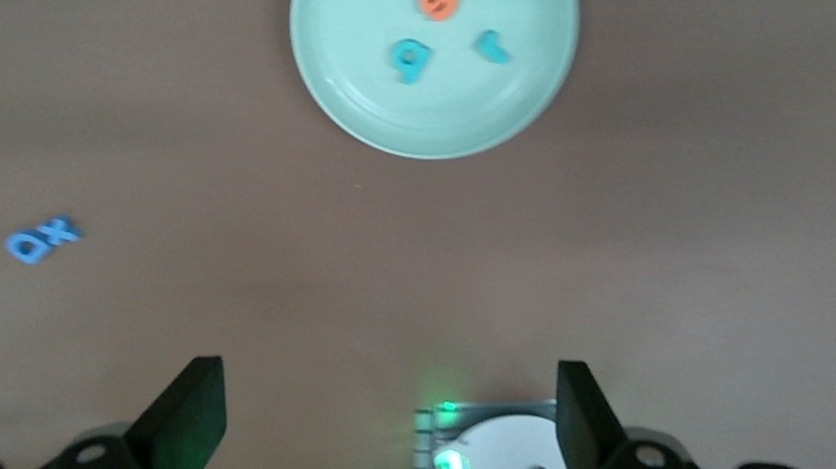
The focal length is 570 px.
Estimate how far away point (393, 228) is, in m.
0.514
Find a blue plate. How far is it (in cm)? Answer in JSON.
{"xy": [418, 85], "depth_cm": 43.7}
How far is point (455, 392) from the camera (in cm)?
63.2
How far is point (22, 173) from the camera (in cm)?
46.4
